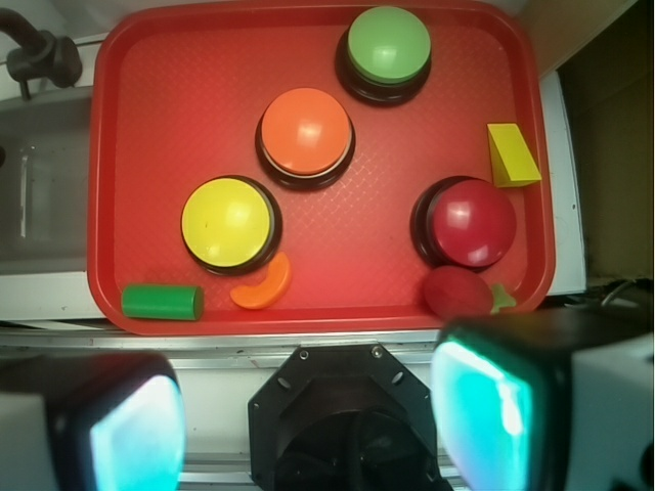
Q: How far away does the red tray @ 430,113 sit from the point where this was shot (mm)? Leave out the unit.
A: 301
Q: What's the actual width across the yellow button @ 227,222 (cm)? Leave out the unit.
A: 6.7
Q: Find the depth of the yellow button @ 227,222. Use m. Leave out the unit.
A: 0.252
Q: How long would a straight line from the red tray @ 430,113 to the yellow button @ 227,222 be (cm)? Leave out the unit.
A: 20.6
